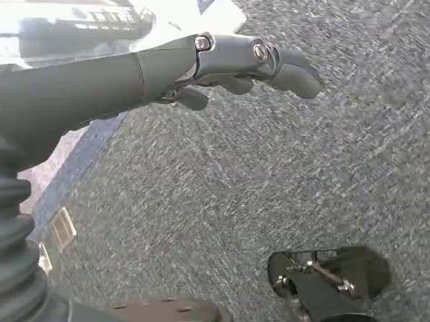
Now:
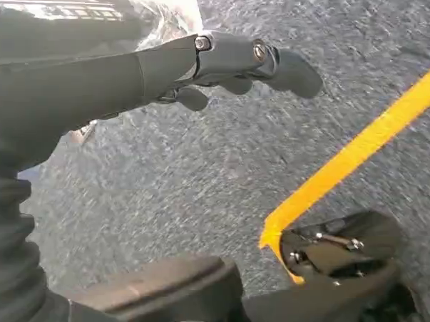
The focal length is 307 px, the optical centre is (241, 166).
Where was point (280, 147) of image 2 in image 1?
[277, 164]
